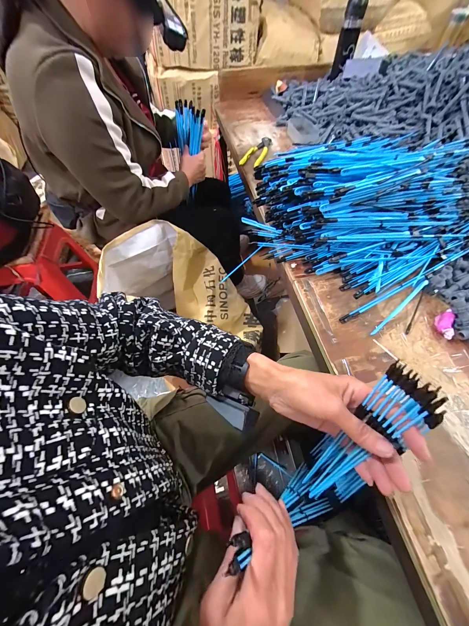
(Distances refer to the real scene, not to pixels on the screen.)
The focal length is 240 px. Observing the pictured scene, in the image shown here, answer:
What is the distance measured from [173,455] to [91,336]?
26.6 cm

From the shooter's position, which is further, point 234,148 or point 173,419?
point 234,148

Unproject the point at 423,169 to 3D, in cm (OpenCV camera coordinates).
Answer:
(32.2, -24.4, 41.4)

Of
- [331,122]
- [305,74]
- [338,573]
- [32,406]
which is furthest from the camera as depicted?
[305,74]

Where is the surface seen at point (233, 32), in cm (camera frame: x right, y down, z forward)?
(-0.7, -197.1, 171.0)

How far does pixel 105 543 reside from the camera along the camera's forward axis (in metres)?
0.184

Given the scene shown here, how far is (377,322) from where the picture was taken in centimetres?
40.4

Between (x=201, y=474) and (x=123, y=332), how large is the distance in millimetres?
307

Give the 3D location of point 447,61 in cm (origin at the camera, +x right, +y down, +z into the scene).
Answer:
(58.1, -68.4, 66.4)

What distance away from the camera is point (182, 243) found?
27.61 inches

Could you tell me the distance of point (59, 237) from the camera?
112.4 cm

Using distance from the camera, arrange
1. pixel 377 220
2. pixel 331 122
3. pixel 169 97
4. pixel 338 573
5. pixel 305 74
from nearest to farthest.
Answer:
1. pixel 338 573
2. pixel 377 220
3. pixel 331 122
4. pixel 305 74
5. pixel 169 97

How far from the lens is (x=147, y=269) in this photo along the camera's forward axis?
2.449ft

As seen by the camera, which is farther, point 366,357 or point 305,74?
point 305,74

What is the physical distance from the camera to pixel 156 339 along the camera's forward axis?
0.303m

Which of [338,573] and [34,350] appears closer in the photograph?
[34,350]

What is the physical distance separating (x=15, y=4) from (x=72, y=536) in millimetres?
788

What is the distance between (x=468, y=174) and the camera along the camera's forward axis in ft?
1.461

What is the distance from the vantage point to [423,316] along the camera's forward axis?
1.337 ft

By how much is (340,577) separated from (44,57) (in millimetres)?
926

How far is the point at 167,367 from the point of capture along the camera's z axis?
1.027ft

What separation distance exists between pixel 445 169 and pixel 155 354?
0.570 m

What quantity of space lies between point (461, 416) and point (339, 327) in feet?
0.615
